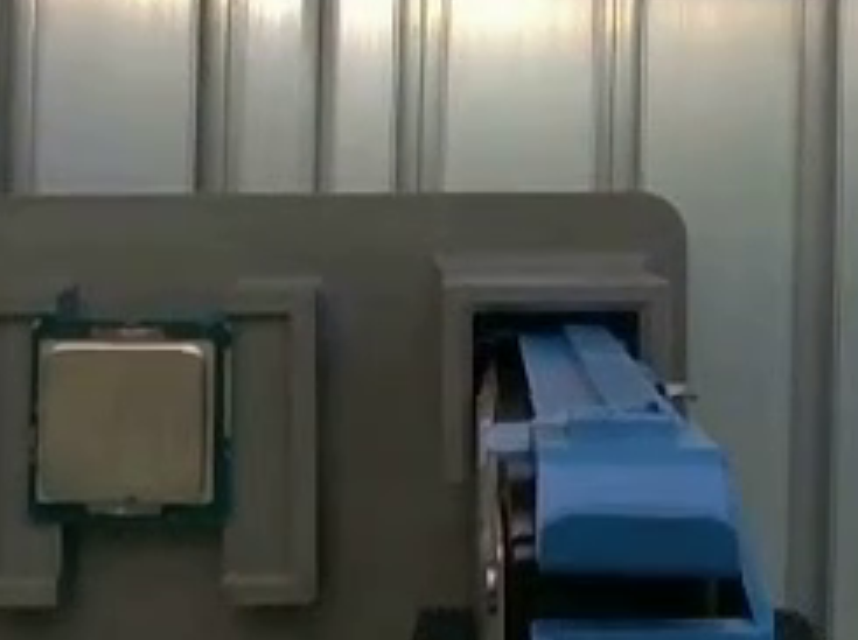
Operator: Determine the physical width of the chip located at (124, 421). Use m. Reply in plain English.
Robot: The real-world width of the chip located at (124, 421) is close to 0.033 metres.
